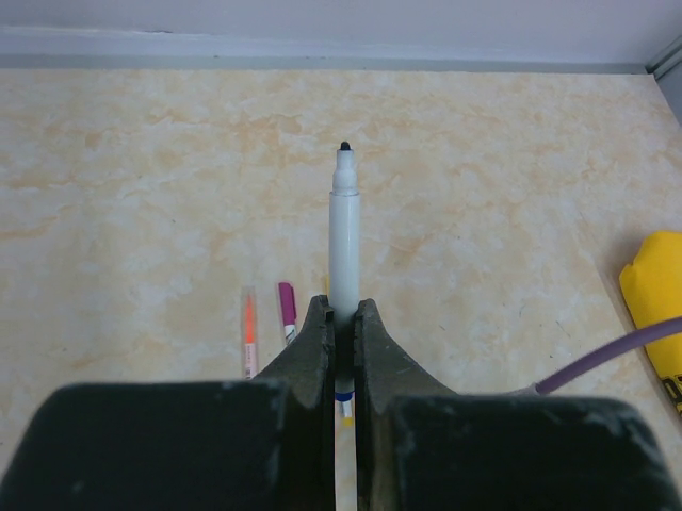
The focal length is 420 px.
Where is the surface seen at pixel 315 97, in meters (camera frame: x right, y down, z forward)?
(-0.037, -0.192, 0.502)

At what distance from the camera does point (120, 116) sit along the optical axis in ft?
1.410

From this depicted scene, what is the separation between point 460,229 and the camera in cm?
48.7

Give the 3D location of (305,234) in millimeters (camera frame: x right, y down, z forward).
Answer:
(-43, -22, 436)

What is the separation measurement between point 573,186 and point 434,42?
276mm

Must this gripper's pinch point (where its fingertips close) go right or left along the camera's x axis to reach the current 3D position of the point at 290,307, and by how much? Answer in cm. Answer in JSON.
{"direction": "left", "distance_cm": 5.4}

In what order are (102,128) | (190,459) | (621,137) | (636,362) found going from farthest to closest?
(621,137)
(636,362)
(102,128)
(190,459)

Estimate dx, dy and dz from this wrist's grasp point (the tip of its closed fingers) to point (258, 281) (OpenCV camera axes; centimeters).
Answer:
(-8.7, 0.6, 25.7)

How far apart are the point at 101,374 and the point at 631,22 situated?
0.831 m

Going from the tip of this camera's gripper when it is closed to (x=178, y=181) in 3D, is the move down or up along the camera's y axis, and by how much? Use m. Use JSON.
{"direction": "up", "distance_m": 0.095}

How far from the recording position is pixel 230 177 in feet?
1.435

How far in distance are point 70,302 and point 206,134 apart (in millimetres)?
213

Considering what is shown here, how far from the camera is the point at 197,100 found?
0.460 meters

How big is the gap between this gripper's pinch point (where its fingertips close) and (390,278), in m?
0.297

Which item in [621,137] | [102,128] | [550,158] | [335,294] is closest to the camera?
[335,294]

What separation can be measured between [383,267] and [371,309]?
31.4 centimetres

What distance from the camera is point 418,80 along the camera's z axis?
1.822ft

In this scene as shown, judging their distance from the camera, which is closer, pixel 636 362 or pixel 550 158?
pixel 636 362

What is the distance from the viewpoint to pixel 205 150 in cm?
44.0

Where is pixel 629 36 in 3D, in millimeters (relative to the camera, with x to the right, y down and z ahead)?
(449, -349, 654)

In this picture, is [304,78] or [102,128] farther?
[304,78]

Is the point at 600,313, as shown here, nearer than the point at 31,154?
No

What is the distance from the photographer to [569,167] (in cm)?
56.9

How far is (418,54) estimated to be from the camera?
576mm

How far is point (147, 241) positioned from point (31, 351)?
0.129 metres

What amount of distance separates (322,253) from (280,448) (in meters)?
0.397

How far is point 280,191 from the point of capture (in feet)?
1.465
